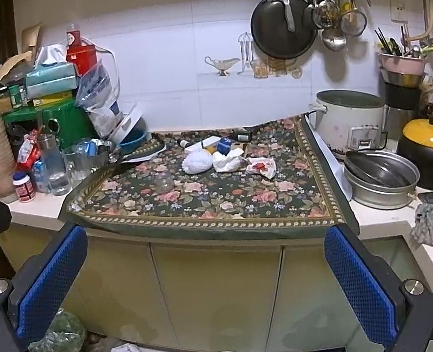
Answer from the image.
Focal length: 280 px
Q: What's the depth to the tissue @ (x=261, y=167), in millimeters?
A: 798 millimeters
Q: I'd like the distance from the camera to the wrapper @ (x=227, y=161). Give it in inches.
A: 33.4 inches
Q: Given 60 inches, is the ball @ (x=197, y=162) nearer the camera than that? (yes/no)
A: yes
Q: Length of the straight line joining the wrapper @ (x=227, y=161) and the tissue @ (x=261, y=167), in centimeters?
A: 11.1 centimeters
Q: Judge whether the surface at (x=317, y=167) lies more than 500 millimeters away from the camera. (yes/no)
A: yes
